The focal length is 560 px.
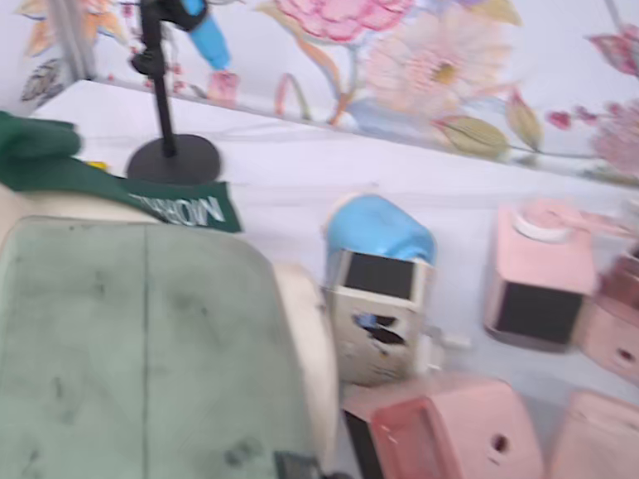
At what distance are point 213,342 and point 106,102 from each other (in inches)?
30.42

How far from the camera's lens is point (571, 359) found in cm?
46.4

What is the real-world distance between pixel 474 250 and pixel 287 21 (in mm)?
322

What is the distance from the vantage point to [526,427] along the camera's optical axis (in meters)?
0.348

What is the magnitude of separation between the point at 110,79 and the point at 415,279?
2.172 feet

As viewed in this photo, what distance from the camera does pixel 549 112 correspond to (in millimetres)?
624

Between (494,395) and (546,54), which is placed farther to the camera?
(546,54)

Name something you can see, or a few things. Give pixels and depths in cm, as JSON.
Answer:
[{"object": "sage green sharpener", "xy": [119, 356], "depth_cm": 8.4}]

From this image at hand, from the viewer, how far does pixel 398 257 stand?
1.384ft

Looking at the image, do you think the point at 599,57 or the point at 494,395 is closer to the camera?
the point at 494,395

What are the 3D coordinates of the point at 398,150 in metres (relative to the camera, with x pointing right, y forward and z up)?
(0.074, 0.656, 0.090)

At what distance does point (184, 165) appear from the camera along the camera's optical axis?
0.616 meters

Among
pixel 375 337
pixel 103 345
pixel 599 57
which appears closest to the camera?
pixel 103 345

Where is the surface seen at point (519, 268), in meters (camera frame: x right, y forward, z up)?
(0.121, 0.438, -0.016)

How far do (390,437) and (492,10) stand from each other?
1.332 feet

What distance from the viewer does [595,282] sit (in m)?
0.430

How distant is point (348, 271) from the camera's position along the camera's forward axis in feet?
1.303

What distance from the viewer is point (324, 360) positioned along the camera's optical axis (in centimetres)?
10.6
